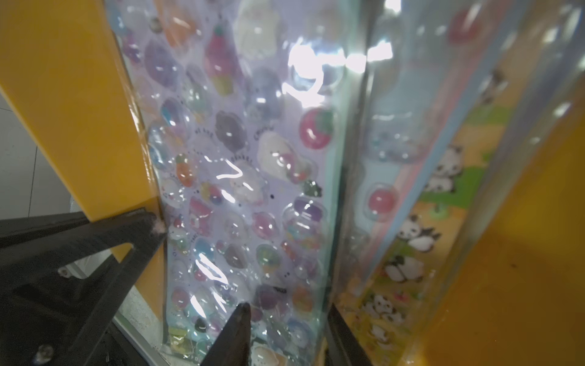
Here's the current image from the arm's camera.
Determine the distance from point x=310, y=190 to point x=298, y=67. Report lengths in centimetres.
4.0 centimeters.
What's the distance to point x=231, y=206 from the camera position? Report lengths in centimetres.
10.0 centimeters.
which of point x=154, y=86 and point x=298, y=67 does the camera see from farther away
Point x=154, y=86.
Is the camera more than 20 centimeters away from point x=272, y=218? True or false?
False.
Depth to point x=171, y=172, please. Report lengths in centimetres.
10.6 centimeters.
Find the distance between point x=51, y=51 and point x=171, y=172. Report lengths in centimetres.
5.9 centimeters.
Does the gap between the lens and point x=310, y=190 exceed 4 centimeters? True or false?
True.
Along the viewing direction, how far away is point x=51, y=51? Report lengths in centimetres.
7.9 centimeters.
